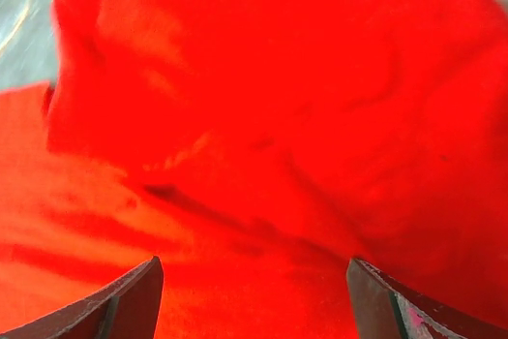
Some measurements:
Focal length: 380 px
(1) If the hand keeps moving straight where it points, how far until the fingertips are level with the red cloth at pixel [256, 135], in cm? Reply in plain English.
Solution: 5.7 cm forward.
(2) Sighting down the gripper, is the red cloth within 1 cm of that line? Reply YES or NO.
Solution: NO
